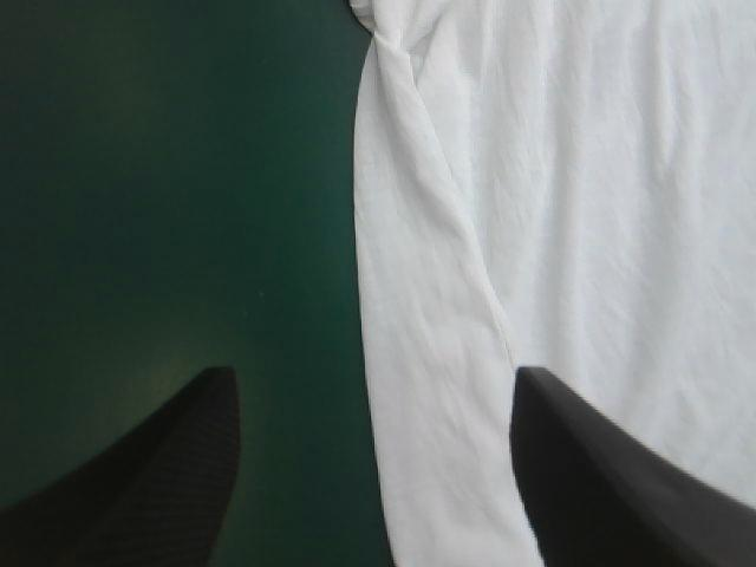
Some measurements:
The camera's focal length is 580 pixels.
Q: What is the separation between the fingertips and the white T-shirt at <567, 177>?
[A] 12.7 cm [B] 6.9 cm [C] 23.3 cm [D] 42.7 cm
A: [C] 23.3 cm
